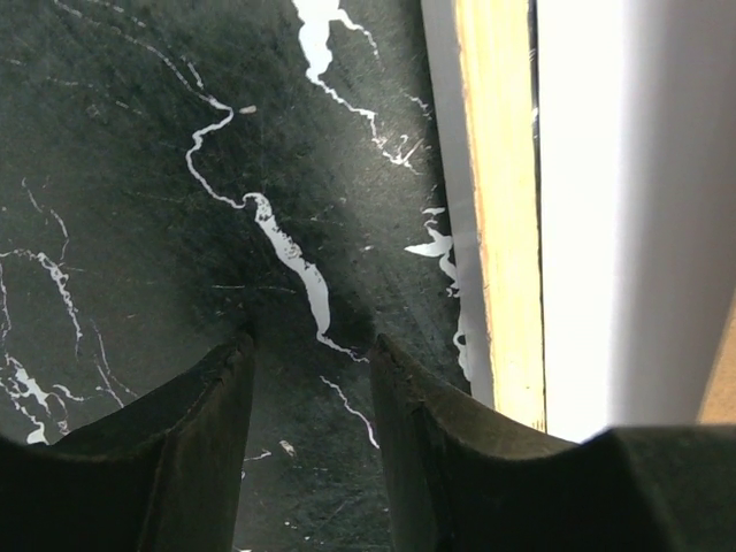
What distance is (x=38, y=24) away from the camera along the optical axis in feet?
0.330

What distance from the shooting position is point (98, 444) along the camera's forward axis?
64mm

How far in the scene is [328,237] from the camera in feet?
0.449

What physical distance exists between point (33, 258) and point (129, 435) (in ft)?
0.260

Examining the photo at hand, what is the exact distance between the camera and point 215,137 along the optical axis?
0.119 m

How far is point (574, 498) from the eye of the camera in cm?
3.9

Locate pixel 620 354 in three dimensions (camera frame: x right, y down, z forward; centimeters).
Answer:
(8.4, 2.6, 17.4)

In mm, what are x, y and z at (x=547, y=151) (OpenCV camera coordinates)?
(46, -32, 134)

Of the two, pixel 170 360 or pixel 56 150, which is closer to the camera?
pixel 56 150

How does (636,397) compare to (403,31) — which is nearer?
(403,31)

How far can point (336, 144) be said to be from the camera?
0.413 feet

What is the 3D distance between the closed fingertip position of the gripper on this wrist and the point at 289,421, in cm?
3.4

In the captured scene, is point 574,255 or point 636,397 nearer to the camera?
point 574,255

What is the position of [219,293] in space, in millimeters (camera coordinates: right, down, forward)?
(-42, 5, 138)

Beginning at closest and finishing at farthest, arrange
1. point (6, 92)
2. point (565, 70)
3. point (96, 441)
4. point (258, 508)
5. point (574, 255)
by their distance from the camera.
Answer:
point (96, 441)
point (6, 92)
point (565, 70)
point (574, 255)
point (258, 508)

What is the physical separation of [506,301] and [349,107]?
65 millimetres

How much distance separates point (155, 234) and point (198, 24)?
0.052 metres

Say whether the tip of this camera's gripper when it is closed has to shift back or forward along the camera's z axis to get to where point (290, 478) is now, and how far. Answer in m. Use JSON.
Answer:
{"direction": "forward", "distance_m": 0.027}

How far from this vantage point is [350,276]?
5.65 inches

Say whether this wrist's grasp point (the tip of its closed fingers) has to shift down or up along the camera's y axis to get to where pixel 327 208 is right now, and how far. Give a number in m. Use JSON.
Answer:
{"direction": "up", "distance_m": 0.037}

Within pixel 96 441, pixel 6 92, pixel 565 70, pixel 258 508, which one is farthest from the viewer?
pixel 258 508

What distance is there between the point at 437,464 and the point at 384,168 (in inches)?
3.28

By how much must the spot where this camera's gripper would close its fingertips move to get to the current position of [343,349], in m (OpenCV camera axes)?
(0.010, 0.003, 0.006)

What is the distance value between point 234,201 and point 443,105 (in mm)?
58

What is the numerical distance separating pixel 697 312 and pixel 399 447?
12.9cm

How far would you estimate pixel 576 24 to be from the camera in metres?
0.121

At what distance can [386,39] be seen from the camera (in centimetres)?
11.8
